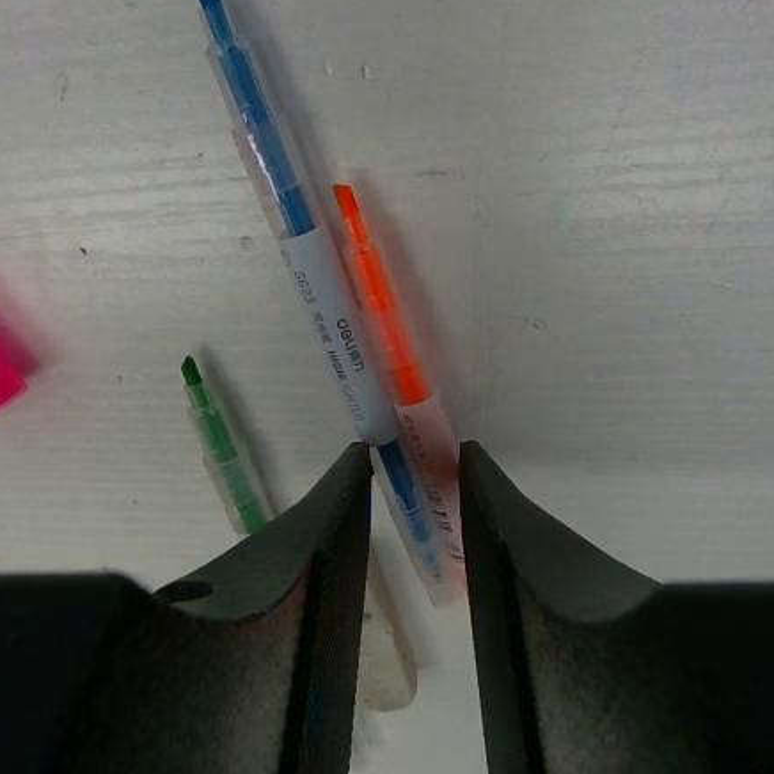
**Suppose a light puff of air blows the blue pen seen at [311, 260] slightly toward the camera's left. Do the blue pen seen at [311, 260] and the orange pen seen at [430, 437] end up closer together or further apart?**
further apart

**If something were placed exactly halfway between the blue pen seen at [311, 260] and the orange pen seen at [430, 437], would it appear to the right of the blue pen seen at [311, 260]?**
yes

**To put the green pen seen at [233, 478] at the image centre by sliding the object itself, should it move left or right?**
right

